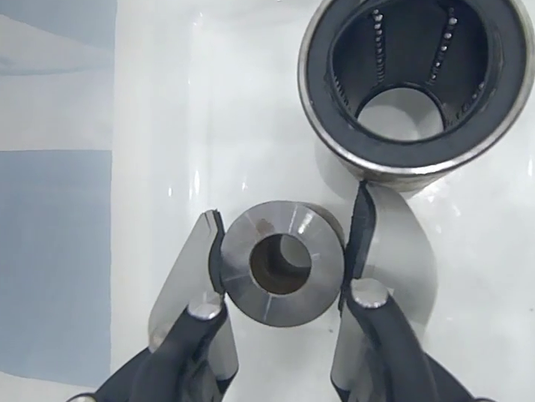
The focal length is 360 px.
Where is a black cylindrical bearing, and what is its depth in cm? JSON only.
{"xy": [424, 26], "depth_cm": 8.9}
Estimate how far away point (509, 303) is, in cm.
13.5
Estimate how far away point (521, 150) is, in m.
0.133
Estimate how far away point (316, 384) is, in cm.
15.4
